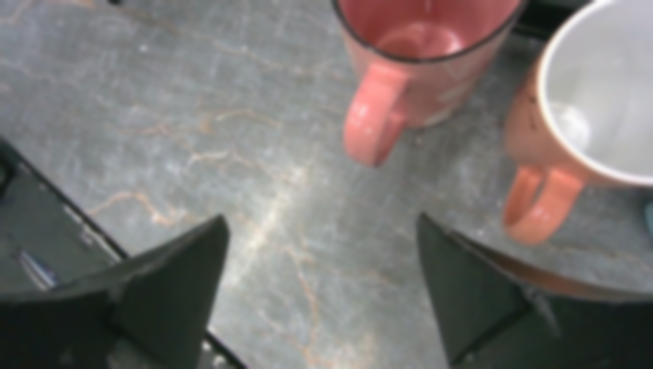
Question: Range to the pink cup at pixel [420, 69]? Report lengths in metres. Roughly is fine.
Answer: 0.14

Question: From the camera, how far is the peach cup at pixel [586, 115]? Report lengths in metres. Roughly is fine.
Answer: 0.22

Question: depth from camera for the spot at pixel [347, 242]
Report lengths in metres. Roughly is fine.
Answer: 0.26

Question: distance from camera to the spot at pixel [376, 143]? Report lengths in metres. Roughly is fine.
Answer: 0.15

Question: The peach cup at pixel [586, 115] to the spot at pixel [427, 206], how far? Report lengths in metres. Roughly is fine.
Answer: 0.12

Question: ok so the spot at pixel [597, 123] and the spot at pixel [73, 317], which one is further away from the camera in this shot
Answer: spot at pixel [597, 123]

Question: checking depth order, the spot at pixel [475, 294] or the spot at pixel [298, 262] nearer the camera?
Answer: spot at pixel [475, 294]

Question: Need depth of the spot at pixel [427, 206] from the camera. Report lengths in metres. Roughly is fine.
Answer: 0.25

